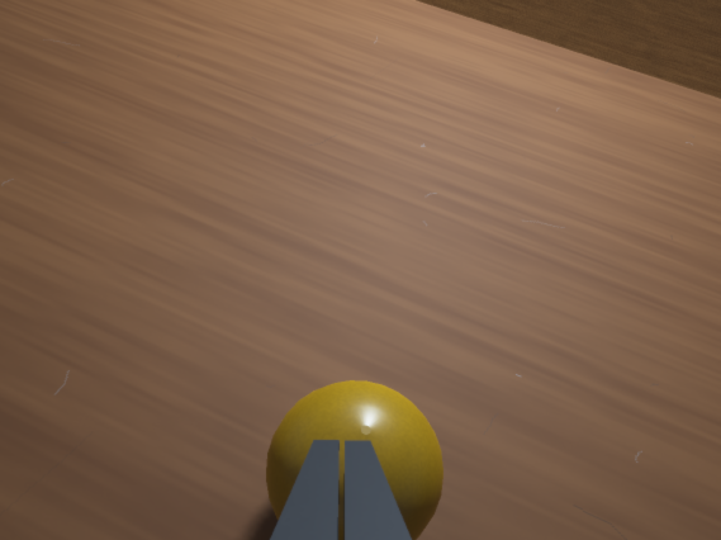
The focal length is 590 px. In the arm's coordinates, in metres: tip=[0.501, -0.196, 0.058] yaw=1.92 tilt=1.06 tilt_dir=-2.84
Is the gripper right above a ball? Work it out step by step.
Ball: at (361, 418)
Going straight down, the gripper lands at: (326, 524)
Error right in the picture ≈ 0.006 m
Error up in the picture ≈ 0.020 m
Picture right, in the arm's axes = (cos(yaw), sin(yaw)) = (cos(1.92), sin(1.92)) = (-0.342, 0.940)
Picture up, in the arm's axes = (-sin(yaw), cos(yaw)) = (-0.940, -0.342)
Move = error right × picture right + error up × picture up = 0.006 × (-0.342, 0.940) + 0.020 × (-0.940, -0.342) = (-0.021, -0.001) m
Target = tip + move = (0.501, -0.196) + (-0.021, -0.001) = (0.480, -0.197) m
Length of the move = √((-0.021)² + (-0.001)²) = 0.021 m
Lined up (within 0.02 m)? 0.021 ≥ 0.02, so no
